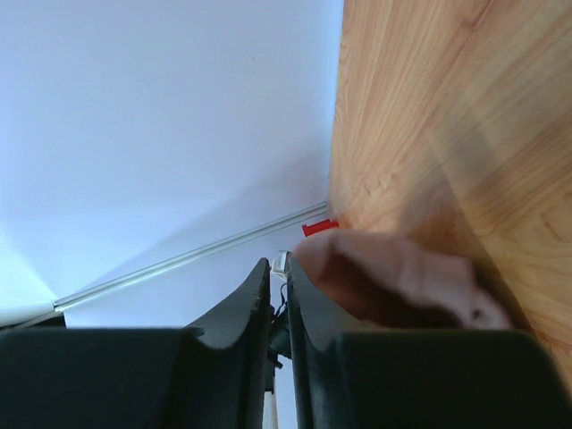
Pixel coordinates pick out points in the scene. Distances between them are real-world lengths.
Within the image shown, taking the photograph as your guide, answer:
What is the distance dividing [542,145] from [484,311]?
0.280 feet

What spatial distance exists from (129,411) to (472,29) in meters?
0.127

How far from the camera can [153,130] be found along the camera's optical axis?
0.338m

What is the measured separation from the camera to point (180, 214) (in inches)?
25.19

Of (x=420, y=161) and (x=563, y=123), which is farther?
(x=420, y=161)

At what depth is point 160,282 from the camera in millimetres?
1046

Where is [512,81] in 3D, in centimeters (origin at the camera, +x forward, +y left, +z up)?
(9.7, -6.5, 3.7)

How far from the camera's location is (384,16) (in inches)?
6.31

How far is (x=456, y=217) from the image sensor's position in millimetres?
166

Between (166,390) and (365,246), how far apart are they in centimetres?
15.5

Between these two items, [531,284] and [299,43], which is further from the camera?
[299,43]

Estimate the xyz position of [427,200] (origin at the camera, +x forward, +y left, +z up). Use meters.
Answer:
(0.195, -0.082, 0.007)

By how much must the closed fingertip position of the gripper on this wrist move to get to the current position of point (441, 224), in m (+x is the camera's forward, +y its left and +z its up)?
(0.038, -0.088, 0.014)

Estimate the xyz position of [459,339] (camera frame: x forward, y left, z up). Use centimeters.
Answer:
(3.2, -1.7, -1.2)

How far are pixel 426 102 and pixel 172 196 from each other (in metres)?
0.447

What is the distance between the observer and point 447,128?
5.62 inches

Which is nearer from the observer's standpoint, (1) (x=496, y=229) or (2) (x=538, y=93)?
(2) (x=538, y=93)

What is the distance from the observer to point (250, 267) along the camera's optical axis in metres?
1.098

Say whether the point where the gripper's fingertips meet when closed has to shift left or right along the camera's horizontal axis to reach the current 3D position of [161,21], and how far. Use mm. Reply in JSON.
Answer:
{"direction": "left", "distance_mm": 75}

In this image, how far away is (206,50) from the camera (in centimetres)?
25.5

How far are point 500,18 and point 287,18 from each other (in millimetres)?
190

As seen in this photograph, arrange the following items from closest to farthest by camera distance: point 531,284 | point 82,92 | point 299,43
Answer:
point 531,284 → point 82,92 → point 299,43

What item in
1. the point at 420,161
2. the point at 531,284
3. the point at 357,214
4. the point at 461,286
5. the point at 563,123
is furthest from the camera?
the point at 357,214

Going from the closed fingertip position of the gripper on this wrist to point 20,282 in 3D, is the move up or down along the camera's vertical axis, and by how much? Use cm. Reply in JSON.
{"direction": "down", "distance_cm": 11.5}

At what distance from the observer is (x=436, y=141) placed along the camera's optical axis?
0.514 ft

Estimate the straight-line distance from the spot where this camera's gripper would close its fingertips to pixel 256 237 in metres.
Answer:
0.950

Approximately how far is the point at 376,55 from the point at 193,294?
102.9cm
